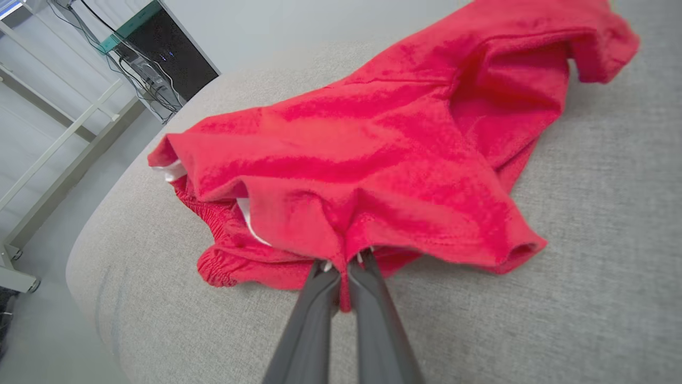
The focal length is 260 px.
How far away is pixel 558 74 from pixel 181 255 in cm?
31.8

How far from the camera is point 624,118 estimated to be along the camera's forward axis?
0.479 ft

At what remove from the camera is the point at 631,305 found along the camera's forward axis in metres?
0.101

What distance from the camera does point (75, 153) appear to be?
1.749m

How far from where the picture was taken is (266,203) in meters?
0.139

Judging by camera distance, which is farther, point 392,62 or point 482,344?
point 392,62

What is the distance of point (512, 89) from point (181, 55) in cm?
177.8

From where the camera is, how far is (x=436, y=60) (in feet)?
0.535

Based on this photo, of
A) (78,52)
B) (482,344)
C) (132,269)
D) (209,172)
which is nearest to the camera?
(482,344)

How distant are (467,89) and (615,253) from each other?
0.119 m

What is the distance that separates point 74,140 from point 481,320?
2.547m

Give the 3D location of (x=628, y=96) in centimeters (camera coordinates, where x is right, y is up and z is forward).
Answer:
(17.8, 7.2, 15.2)

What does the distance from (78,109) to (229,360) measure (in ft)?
8.035

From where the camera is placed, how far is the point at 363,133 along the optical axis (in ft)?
0.549

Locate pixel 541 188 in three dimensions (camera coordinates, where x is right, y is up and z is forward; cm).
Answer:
(11.4, 1.4, 14.7)

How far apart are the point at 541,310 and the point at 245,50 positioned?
100.1cm

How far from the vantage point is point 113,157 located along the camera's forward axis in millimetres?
1743

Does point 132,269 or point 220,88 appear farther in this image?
point 220,88

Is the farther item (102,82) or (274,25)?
(102,82)

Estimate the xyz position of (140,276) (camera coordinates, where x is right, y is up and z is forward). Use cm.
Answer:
(-20.0, -6.4, 25.8)

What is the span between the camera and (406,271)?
0.161 meters

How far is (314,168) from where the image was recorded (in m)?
0.157

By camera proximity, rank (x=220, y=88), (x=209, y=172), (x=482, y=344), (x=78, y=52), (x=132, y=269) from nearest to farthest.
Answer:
(x=482, y=344), (x=209, y=172), (x=132, y=269), (x=220, y=88), (x=78, y=52)
